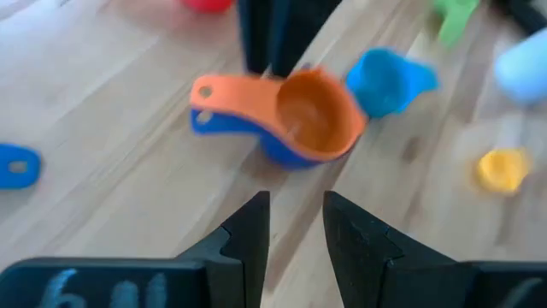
* **the orange measuring cup alignment move from the gripper axis:** 0.012 meters right, 0.008 meters up
* **tool tip to the handle at x=20, y=158:** 0.209 meters
* **the orange measuring cup approach-axis distance ahead of gripper:** 0.149 meters
